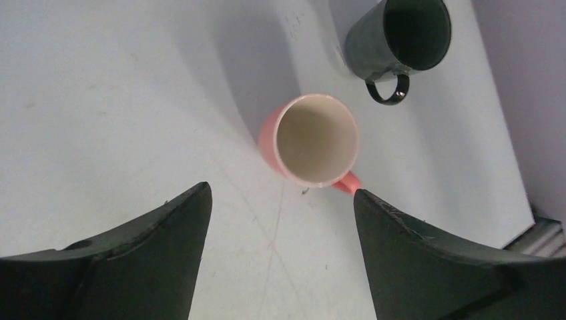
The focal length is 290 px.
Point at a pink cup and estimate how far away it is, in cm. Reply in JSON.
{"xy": [309, 135], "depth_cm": 33.5}
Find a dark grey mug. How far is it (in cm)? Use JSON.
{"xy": [398, 39], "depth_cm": 32.6}
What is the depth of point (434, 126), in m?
0.413
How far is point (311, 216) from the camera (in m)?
0.361
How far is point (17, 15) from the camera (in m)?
0.261
